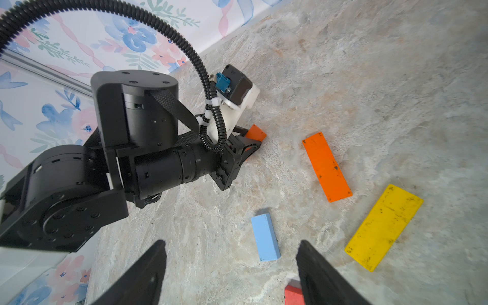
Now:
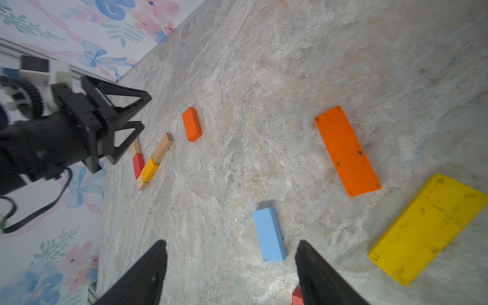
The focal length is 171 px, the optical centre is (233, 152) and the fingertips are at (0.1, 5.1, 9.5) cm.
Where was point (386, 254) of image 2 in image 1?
[357, 247]
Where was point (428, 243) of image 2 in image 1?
[386, 235]
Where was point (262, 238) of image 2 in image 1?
[259, 241]
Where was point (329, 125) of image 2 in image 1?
[313, 146]
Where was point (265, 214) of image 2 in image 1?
[263, 219]
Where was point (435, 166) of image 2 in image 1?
[389, 179]
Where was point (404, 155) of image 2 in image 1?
[368, 170]
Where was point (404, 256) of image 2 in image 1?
[369, 247]
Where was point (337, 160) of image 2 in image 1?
[319, 173]
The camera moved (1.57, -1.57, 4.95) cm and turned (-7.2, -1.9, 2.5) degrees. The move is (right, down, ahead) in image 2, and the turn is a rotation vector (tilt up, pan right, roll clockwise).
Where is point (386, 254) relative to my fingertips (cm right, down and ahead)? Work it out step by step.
In image 1: (357, 247)
Lens distortion: small
Without the rotation = (357, 247) rotated by (7.2, 1.9, -2.5) degrees = (362, 217)
Shift in y = 217 - 254 = -37 px
Pixels from centre = 217 - 152 = 65 px
Depth = (focal length × move down - pixels from centre × move ahead) / shift = (171 × (-1.57) - 65 × 4.95) / (-37) = (-268.47 - 321.75) / (-37) = -590.22 / (-37) = 16.0 cm
Right of the camera ≈ 14.4 cm
Down from the camera ≈ 9.0 cm
From the fingertips = (right, down, depth) - fingertips = (14.4, 9.0, 16.0) - (0.1, 5.1, 9.5) = (14.3, 3.9, 6.5) cm
Is that point where the fingertips would close? no
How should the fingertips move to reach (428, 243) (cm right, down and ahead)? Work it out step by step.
In image 1: (386, 235)
Lens distortion: small
Without the rotation = (386, 235) rotated by (7.2, 1.9, -2.5) degrees = (392, 205)
Shift in y = 205 - 243 = -38 px
Pixels from centre = 205 - 152 = 53 px
Depth = (focal length × move down - pixels from centre × move ahead) / shift = (171 × (-1.57) - 53 × 4.95) / (-38) = (-268.47 - 262.35) / (-38) = -530.82 / (-38) = 14.0 cm
Right of the camera ≈ 16.1 cm
Down from the camera ≈ 6.9 cm
From the fingertips = (right, down, depth) - fingertips = (16.1, 6.9, 14.0) - (0.1, 5.1, 9.5) = (16.0, 1.8, 4.5) cm
Is that point where the fingertips would close? no
